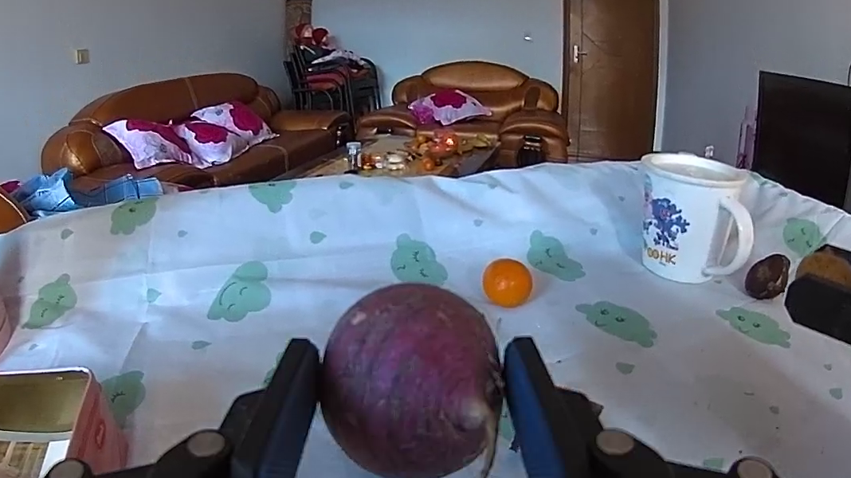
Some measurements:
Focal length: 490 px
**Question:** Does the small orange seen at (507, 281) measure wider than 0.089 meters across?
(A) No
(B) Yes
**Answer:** A

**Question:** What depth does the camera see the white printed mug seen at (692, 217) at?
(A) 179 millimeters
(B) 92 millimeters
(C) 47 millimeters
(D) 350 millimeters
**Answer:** D

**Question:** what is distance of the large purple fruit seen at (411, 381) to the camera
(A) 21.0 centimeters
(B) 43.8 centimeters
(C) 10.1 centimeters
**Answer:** C

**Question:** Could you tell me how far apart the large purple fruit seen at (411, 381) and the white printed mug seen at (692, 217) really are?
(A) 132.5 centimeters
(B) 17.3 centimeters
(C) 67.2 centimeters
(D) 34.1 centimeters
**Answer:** D

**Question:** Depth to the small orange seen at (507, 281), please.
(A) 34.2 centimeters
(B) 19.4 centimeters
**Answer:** A

